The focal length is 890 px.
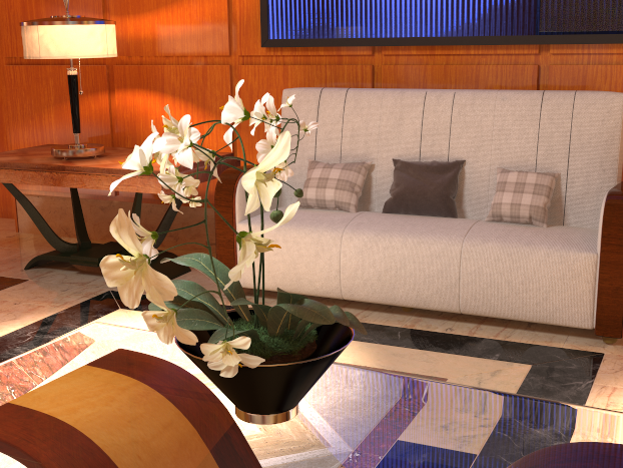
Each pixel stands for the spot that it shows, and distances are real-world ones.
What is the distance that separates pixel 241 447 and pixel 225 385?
0.37ft

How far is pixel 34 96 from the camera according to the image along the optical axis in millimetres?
5283

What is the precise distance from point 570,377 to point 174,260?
1.90m

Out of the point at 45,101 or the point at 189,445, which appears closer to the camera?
the point at 189,445

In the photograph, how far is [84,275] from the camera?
15.0ft

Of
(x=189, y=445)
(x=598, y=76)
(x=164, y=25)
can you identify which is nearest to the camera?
(x=189, y=445)

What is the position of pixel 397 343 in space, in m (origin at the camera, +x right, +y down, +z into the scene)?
(0.34, 0.43, 3.51)

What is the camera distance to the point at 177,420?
1.66m

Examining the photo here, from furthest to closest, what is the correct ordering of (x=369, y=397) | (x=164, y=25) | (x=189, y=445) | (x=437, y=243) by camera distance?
(x=164, y=25) > (x=437, y=243) > (x=369, y=397) > (x=189, y=445)

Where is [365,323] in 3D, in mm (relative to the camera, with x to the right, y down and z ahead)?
(227, 378, 3755)

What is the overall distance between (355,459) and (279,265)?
8.17 ft

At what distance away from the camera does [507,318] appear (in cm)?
359

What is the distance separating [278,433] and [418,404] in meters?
0.29

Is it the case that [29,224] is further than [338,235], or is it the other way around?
[29,224]

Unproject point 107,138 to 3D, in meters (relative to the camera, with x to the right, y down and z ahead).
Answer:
(-1.18, -0.55, 5.13)

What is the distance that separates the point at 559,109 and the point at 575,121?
0.09 m

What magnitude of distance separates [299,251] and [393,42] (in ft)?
3.71

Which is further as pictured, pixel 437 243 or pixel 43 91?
pixel 43 91

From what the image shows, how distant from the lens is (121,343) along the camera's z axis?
82.0 inches

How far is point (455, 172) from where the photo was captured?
12.9 feet

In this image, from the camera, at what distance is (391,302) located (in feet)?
12.4

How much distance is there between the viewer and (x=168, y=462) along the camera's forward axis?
1.49m

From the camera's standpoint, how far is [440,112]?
13.1ft
